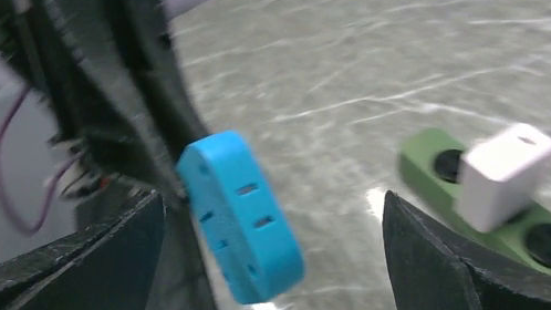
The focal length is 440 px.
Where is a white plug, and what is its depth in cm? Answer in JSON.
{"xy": [502, 171], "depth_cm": 26.5}
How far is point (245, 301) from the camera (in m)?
0.177
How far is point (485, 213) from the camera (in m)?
0.285
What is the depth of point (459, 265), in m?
0.085
